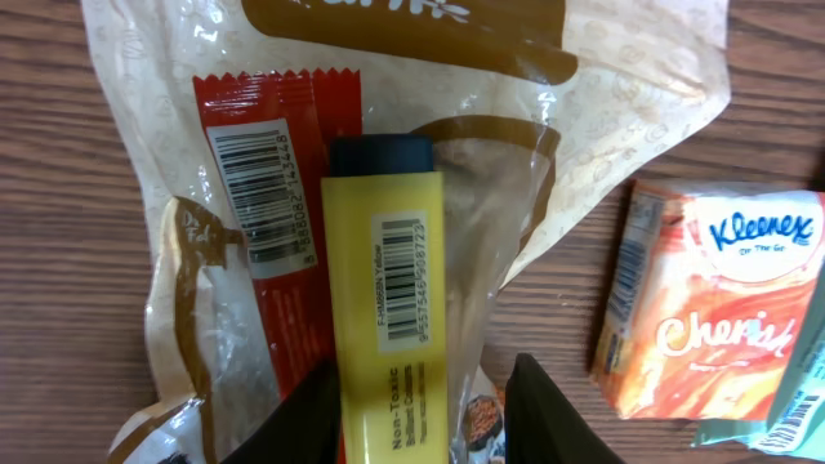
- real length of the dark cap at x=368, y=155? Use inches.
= 0.8
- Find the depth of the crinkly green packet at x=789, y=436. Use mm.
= 145
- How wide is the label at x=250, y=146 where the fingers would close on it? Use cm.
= 1.5
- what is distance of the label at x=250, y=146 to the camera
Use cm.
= 8.8
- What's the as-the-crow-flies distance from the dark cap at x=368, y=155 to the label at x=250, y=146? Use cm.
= 2.5
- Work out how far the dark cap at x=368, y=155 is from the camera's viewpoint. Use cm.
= 8.4
